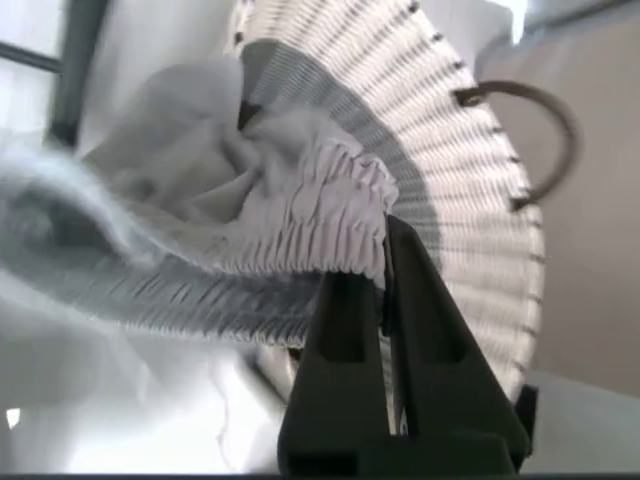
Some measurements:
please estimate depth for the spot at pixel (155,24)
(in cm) 68.0 centimetres
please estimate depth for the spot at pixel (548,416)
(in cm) 106.8 centimetres
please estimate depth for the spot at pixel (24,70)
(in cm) 59.6 centimetres
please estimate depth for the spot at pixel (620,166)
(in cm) 86.4 centimetres
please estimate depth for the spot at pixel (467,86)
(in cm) 40.6 centimetres
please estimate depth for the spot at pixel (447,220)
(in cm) 55.6 centimetres
